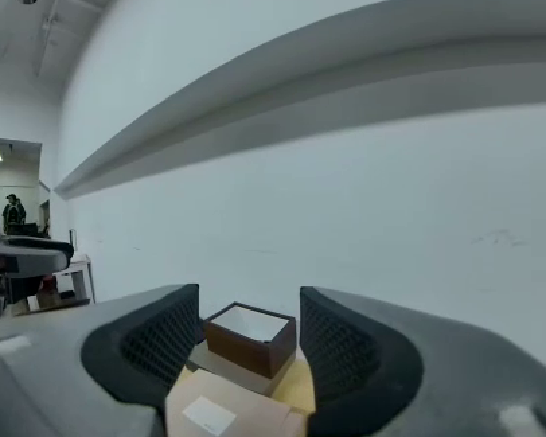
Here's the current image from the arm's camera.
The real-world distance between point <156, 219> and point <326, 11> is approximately 86 cm.
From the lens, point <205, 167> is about 61 cm away.
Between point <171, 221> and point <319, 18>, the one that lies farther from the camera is point <171, 221>.
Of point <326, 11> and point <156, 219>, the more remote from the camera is point <156, 219>.
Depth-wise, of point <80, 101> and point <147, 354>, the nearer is point <147, 354>.
